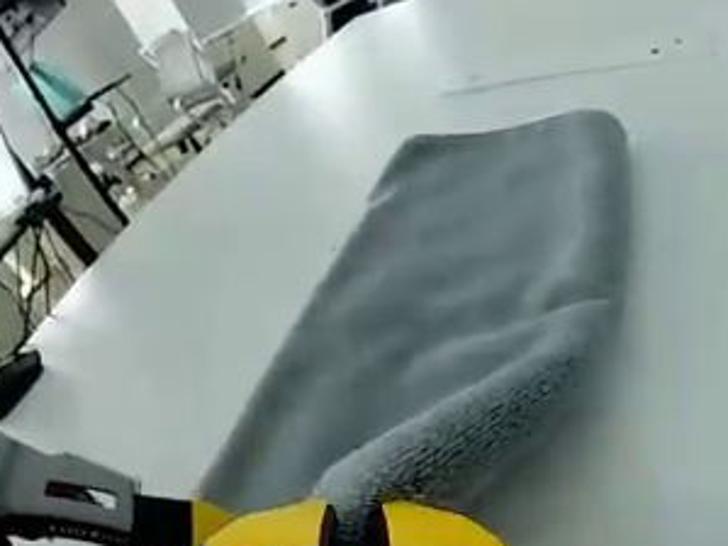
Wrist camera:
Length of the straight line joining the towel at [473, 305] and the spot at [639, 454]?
115 millimeters
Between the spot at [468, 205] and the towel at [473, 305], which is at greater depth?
The spot at [468, 205]
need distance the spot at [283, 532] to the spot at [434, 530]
30 millimeters
